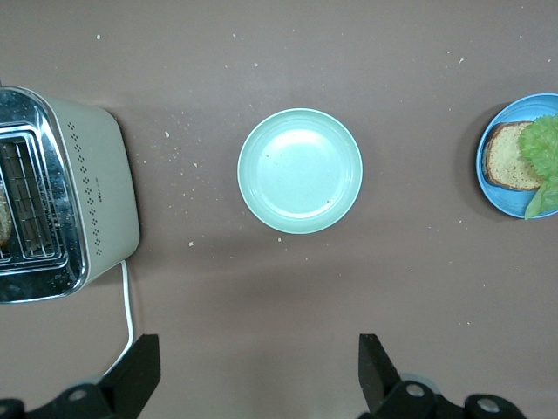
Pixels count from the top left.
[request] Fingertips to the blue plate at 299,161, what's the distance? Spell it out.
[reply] Forty-two centimetres.
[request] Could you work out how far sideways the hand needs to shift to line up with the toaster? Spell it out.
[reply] Left twenty-four centimetres.
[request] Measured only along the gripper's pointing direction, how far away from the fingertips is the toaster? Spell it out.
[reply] Twenty-three centimetres.
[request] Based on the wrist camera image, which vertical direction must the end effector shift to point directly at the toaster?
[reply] Up.
